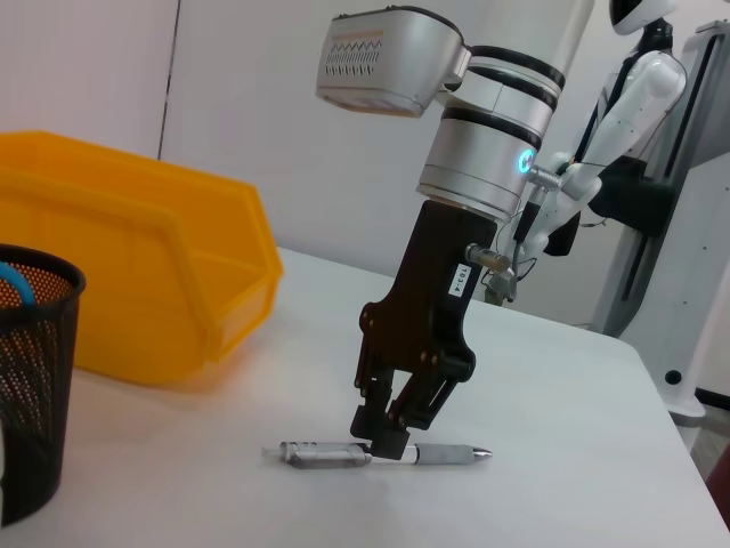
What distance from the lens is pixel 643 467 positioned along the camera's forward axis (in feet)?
1.62

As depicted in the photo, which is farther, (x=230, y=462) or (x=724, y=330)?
(x=724, y=330)

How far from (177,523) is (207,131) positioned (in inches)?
23.46

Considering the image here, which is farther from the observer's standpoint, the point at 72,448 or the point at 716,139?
the point at 716,139

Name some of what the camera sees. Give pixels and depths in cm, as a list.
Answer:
- pen holder (29, 387): 29.7 cm

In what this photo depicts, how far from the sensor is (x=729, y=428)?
2.55 meters

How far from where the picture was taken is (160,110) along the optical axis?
0.84m

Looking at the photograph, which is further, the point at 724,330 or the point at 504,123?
the point at 724,330

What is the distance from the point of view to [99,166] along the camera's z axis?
0.52 m

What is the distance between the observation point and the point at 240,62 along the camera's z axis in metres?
0.81

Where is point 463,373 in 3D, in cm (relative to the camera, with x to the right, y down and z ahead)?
(5.4, 5.0, 35.8)

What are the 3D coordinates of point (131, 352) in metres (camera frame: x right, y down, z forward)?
(-0.139, 0.046, 0.431)

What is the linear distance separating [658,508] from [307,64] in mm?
584

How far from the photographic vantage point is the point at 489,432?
19.29 inches

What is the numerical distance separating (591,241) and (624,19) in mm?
835

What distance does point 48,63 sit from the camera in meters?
0.62

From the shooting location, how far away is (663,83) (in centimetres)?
167.9

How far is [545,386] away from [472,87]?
0.33 metres
